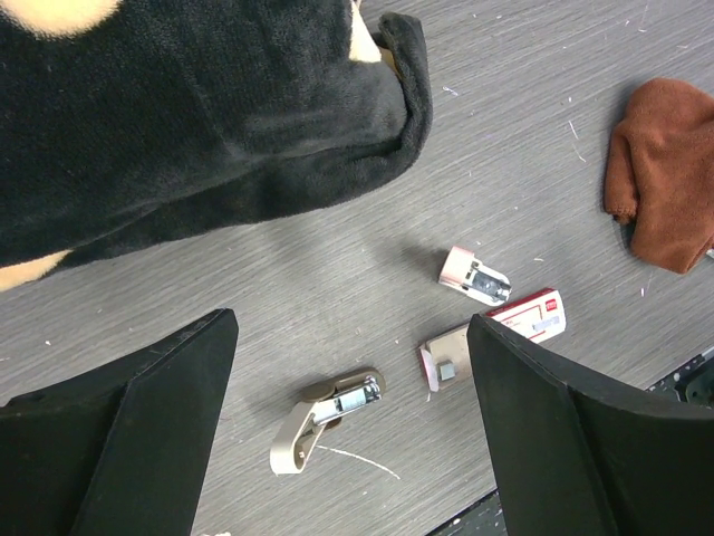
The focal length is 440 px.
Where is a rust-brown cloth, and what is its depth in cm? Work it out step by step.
Position in the image: (661, 166)
Opposite edges: (658, 78), (658, 265)
Size in pixels = 265 - 78 = 187 px
True size ≈ 15.7 cm
Depth = focal length · true size / size in pixels = 440 · 15.7 / 187 = 36.9 cm
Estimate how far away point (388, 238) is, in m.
0.34
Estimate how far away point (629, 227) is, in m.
0.40
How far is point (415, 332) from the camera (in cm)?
35.1
